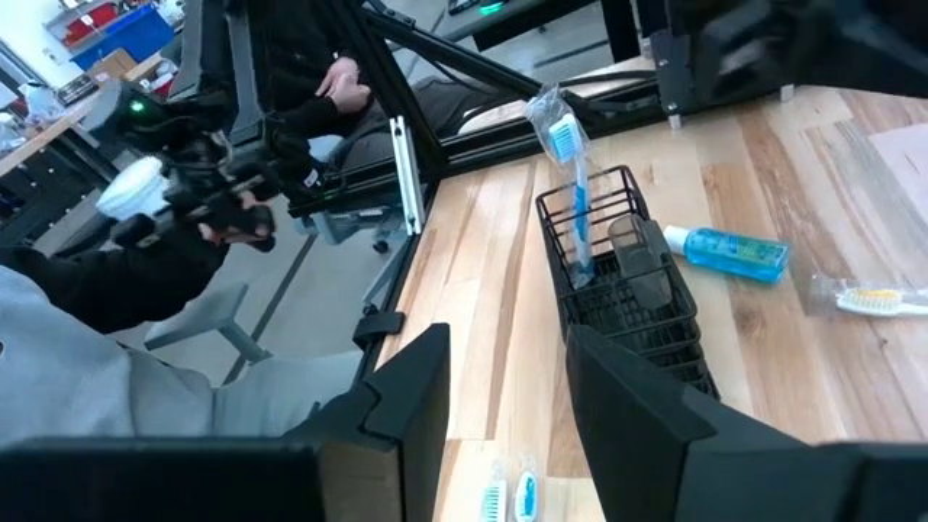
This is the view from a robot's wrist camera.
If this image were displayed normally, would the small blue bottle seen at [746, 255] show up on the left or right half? Right
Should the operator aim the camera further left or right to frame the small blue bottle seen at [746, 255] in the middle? Right
